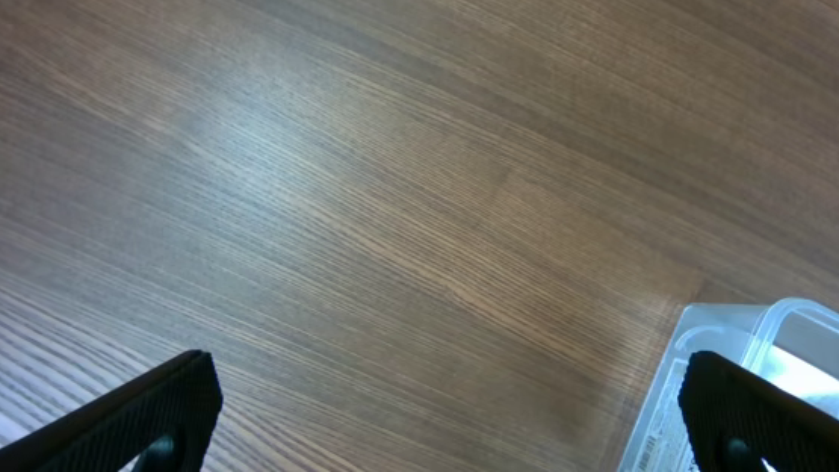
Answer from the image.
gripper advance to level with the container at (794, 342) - 20.4 centimetres.
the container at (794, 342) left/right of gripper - Right.
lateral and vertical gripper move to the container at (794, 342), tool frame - Right: 24.8 centimetres, then down: 17.6 centimetres.
